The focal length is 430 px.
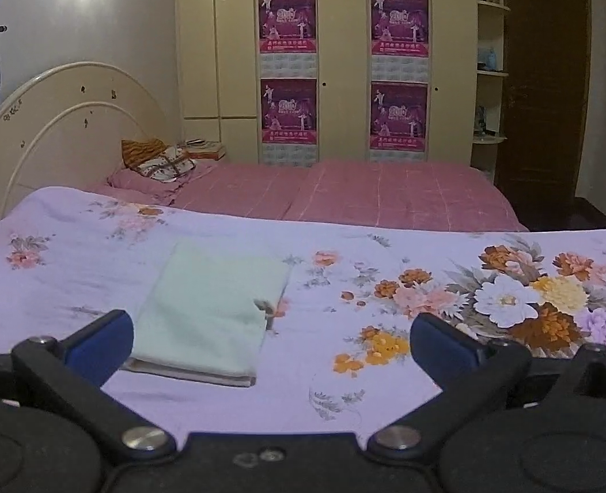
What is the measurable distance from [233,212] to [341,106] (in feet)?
4.48

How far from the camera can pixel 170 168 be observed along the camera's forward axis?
7.101ft

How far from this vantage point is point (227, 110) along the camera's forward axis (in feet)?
9.31

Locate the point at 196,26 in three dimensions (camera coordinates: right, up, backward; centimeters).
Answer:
(-71.7, 149.7, -259.8)

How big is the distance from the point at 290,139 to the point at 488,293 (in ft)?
7.83

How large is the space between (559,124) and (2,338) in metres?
3.79

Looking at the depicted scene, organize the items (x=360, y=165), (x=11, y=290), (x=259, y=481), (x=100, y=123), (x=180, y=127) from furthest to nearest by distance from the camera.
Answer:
(x=180, y=127) > (x=360, y=165) > (x=100, y=123) > (x=11, y=290) > (x=259, y=481)

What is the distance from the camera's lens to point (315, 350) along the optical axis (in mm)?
559

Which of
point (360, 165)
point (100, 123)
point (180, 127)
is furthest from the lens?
point (180, 127)

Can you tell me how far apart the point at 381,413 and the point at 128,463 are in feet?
1.47

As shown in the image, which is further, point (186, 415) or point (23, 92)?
point (23, 92)

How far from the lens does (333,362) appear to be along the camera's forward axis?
536 mm

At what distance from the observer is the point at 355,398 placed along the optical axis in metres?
0.48

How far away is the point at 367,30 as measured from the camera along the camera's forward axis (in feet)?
8.28

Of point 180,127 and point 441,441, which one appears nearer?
point 441,441

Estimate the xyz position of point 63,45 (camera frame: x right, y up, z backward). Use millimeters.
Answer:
(-1068, 885, -1546)

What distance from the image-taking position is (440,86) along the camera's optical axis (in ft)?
8.65

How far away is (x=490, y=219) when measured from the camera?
1.63m

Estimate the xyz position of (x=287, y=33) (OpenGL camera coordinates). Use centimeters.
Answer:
(-9.2, 139.6, -258.3)

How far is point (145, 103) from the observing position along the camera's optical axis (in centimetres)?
225.2

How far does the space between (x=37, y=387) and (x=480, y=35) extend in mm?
3395

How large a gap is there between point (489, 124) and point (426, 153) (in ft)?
2.41

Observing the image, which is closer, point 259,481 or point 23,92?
point 259,481
